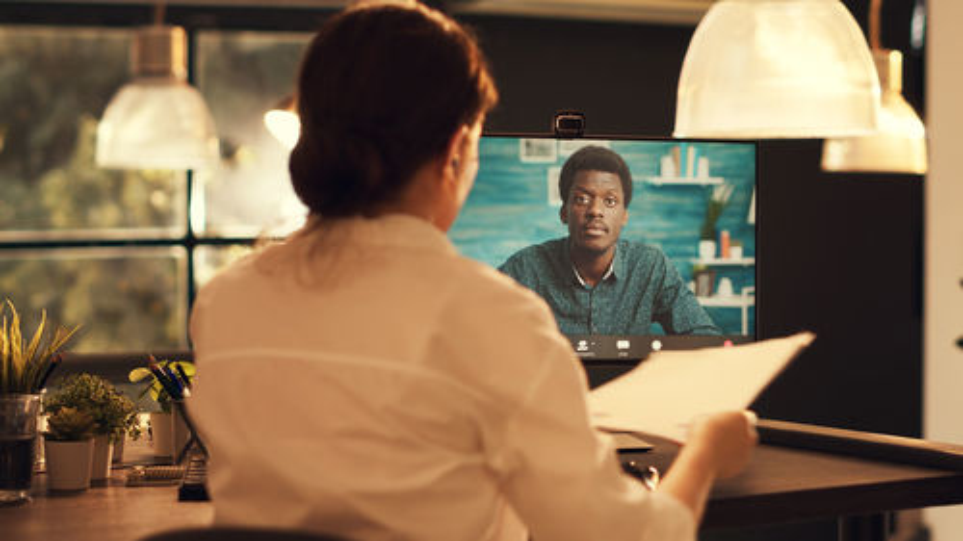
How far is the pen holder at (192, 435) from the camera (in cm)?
193.8
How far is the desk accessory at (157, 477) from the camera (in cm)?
181.3
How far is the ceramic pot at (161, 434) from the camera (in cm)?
199.0
